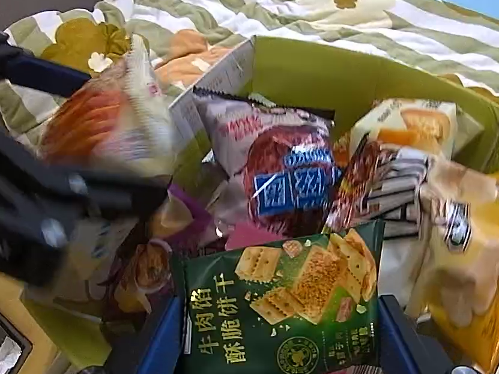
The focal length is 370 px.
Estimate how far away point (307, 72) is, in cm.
33.1
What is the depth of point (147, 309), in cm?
23.4
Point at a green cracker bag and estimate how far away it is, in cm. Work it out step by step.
Location: (278, 313)
Edge pixels: (186, 331), (376, 293)
Apparent size = √((376 - 186)² + (331 - 293)²) = 194 px
Physical size ≈ 6.1 cm
Depth = focal length × physical size / apparent size = 370 × 6.1 / 194 = 11.6 cm
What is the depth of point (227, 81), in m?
0.32
